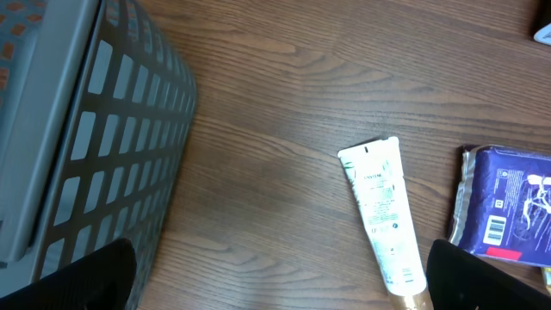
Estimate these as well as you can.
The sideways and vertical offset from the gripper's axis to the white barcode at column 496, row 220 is 25 cm right and 13 cm down.
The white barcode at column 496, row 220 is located 34 cm from the end effector's fingertips.
